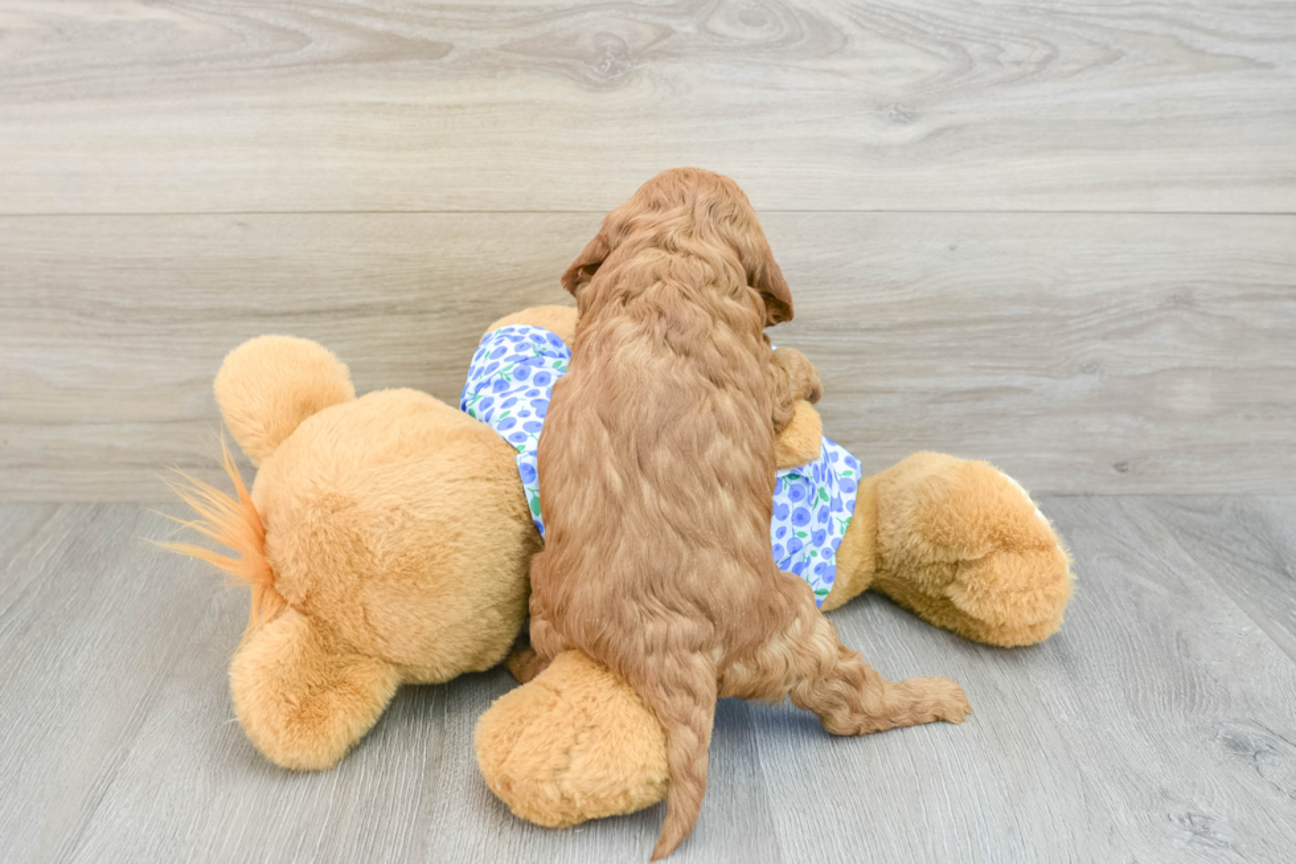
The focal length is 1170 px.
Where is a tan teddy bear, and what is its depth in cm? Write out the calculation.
Pixel: (462, 539)
Endpoints: (171, 545), (1063, 592)
Size in the image = √((1063 - 171)² + (592 - 545)²) = 893 px
Real size ≈ 52.1 cm
Depth = focal length × real size / size in the image = 1170 × 52.1 / 893 = 68.3 cm
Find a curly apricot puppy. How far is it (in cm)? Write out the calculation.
Pixel: (689, 486)
Endpoints: (642, 189), (689, 830)
Size in the image = √((689 - 642)² + (830 - 189)²) = 643 px
Real size ≈ 34.6 cm
Depth = focal length × real size / size in the image = 1170 × 34.6 / 643 = 63.0 cm
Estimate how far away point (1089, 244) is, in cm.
89.8
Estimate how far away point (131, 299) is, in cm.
88.9
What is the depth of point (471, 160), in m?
0.85
